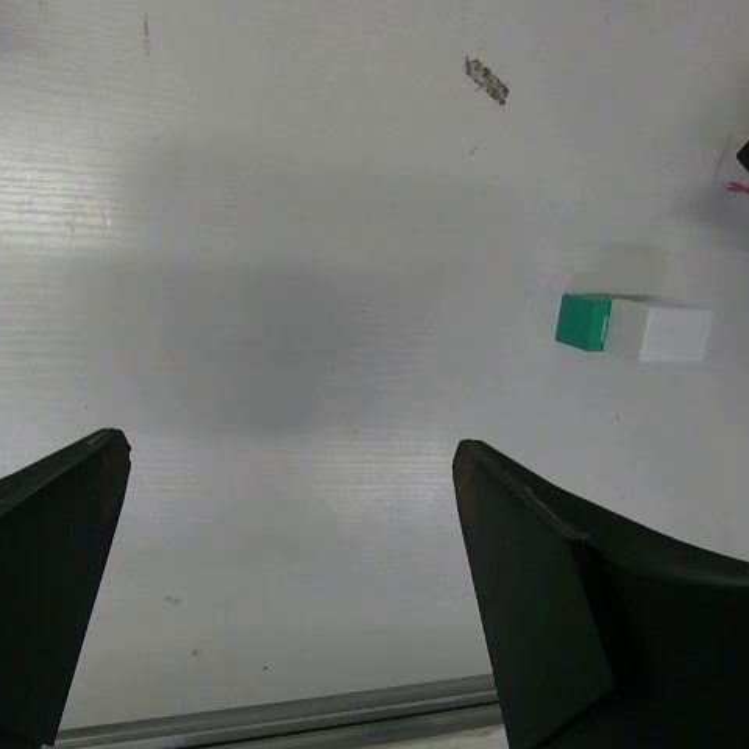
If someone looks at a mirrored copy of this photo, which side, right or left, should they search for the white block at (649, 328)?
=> left
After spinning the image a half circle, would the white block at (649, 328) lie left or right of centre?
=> left
